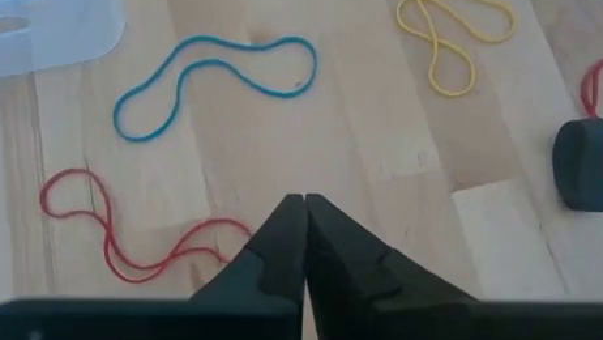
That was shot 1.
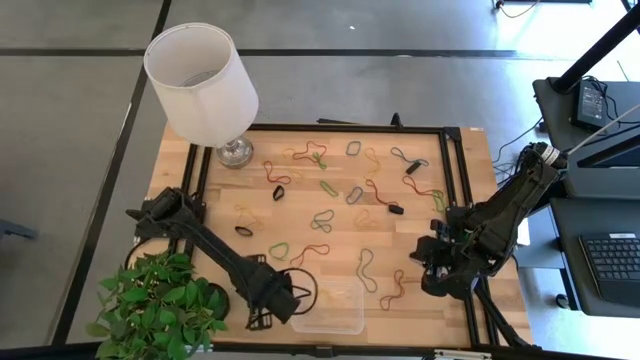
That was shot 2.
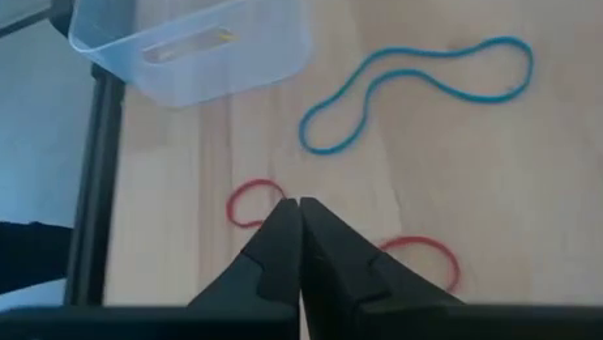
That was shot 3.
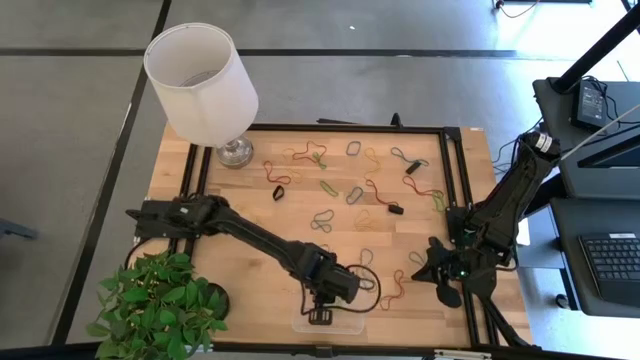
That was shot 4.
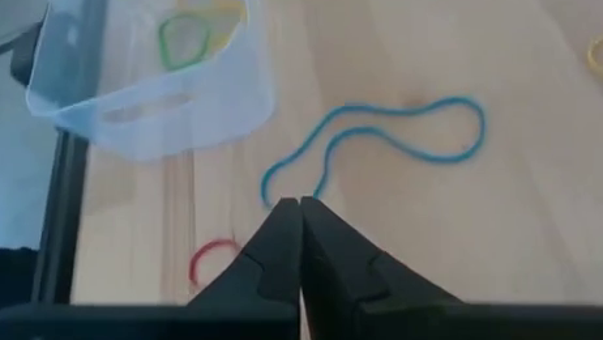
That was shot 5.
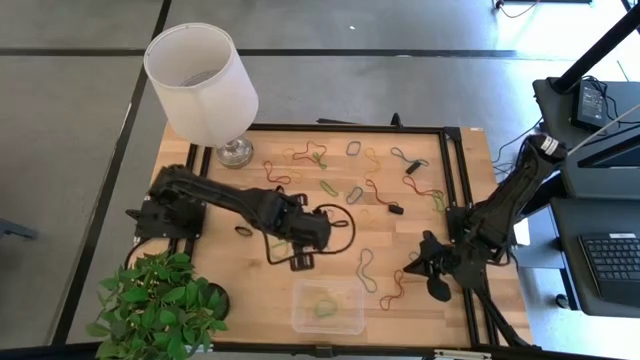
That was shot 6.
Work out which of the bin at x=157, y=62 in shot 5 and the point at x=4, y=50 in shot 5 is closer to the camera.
bin at x=157, y=62 in shot 5
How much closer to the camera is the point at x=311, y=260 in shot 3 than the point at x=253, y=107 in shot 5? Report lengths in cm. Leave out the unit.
17.9
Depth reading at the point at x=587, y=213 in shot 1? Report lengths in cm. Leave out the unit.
26.6
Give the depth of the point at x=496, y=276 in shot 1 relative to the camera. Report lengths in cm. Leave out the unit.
25.3
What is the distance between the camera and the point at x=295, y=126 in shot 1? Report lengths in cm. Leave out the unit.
25.9
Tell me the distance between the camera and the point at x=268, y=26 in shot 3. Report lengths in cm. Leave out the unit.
23.2
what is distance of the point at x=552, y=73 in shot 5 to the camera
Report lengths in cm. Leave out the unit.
24.3
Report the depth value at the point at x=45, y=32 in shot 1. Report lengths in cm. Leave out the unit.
21.0
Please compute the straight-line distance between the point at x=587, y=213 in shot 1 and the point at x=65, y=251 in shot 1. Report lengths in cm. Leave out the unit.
30.4
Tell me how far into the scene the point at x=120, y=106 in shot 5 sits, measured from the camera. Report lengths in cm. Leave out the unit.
22.6
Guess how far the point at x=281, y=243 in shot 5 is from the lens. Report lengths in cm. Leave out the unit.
7.9
